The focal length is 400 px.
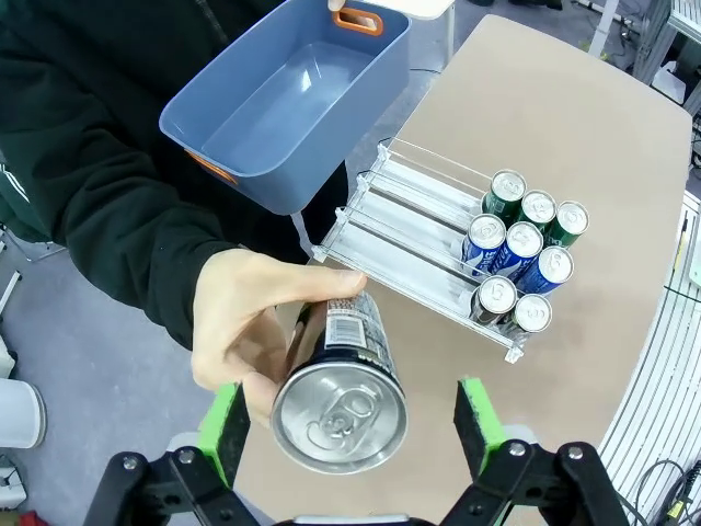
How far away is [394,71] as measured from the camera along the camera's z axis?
43.4 centimetres

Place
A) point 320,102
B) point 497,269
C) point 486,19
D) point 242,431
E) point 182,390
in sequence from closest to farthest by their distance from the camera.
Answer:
point 242,431, point 320,102, point 497,269, point 486,19, point 182,390

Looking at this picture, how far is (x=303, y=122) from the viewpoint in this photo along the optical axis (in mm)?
479

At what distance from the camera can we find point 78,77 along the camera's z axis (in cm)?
34.8

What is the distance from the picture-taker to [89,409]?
5.148ft

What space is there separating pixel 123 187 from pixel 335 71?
1.050ft

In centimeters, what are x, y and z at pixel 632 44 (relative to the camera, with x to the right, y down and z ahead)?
(181.2, -142.9, 178.9)

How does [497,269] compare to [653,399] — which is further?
[653,399]

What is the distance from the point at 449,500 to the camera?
52.8 cm

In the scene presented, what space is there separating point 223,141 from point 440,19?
2.158 m

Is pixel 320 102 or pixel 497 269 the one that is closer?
pixel 320 102

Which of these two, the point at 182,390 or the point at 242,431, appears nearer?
the point at 242,431

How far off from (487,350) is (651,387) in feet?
1.412

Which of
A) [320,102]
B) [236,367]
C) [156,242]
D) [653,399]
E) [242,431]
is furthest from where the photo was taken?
[653,399]

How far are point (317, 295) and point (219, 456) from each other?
0.422 ft

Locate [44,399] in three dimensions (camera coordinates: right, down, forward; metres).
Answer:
(-1.724, 0.751, 1.620)

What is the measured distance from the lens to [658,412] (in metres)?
0.608

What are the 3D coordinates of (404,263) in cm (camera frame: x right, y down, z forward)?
(8.6, -0.2, 65.2)

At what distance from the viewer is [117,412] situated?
1.547m

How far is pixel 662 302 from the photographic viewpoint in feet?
2.225

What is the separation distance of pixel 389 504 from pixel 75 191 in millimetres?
610

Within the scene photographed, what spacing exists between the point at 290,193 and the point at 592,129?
26.18 inches

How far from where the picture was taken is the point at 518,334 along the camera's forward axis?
1.744ft
